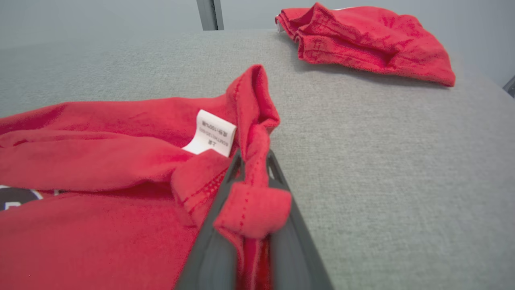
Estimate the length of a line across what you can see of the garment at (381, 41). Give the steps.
Real size ≈ 18.8 cm
Edges: (280, 24), (446, 52)
Size in pixels = √((446 - 280)² + (52 - 24)²) = 168 px
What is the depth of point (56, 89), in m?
0.205
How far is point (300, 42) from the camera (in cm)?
19.7
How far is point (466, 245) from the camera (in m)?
0.104
